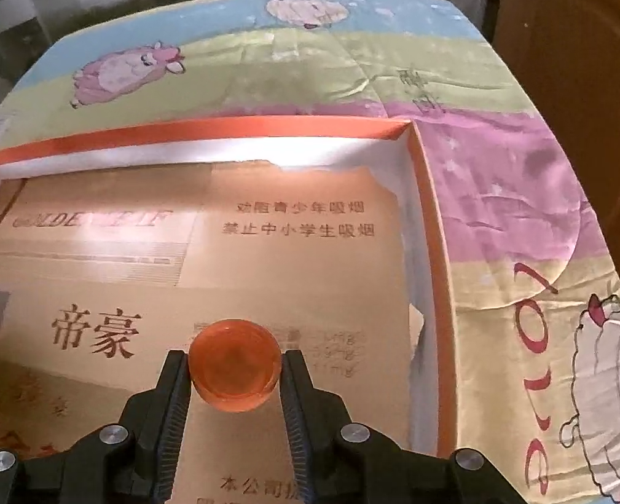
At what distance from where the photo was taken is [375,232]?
0.592 feet

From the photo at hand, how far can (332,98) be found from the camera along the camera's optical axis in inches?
9.88

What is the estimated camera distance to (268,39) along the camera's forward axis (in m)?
0.304

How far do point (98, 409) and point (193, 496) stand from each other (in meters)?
0.056

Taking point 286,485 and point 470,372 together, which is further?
point 470,372

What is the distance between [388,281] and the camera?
16.7 centimetres

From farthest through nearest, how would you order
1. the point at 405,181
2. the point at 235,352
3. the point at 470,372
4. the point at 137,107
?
1. the point at 137,107
2. the point at 405,181
3. the point at 470,372
4. the point at 235,352

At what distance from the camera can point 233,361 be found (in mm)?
113

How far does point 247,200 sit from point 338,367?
0.098 m

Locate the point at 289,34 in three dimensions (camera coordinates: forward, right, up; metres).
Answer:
(0.310, -0.011, 0.201)

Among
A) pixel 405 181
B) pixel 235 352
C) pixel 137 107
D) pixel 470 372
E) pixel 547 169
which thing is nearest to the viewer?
pixel 235 352

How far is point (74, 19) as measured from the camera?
52.72 inches

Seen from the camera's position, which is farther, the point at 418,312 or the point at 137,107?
the point at 137,107

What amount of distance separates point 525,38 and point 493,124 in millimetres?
659

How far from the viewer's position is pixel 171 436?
77mm

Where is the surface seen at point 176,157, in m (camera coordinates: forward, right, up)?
(0.205, -0.076, 0.056)

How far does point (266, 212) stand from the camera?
0.621 feet

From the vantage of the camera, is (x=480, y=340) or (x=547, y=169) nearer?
(x=480, y=340)

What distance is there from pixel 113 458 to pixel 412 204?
160 mm

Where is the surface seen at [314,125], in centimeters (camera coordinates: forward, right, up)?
(18.9, 0.4, 6.5)

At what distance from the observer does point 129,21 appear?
0.375m

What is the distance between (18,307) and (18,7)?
180.9cm

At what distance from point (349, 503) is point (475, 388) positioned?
0.335ft
